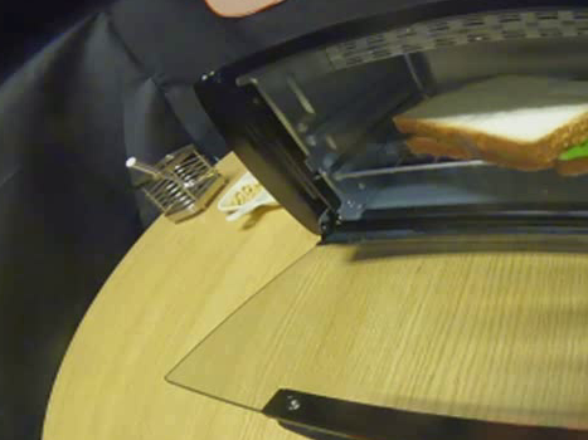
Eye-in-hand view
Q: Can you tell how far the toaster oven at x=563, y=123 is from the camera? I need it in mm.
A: approx. 158 millimetres
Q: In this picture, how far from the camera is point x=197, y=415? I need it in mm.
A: approx. 311 millimetres
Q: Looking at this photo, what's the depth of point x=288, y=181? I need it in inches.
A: approx. 11.6 inches
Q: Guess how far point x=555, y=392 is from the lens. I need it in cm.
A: approx. 15.8 centimetres
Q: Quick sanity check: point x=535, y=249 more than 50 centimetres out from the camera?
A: no
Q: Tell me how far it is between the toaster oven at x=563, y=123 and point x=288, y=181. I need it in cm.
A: approx. 18.4 centimetres
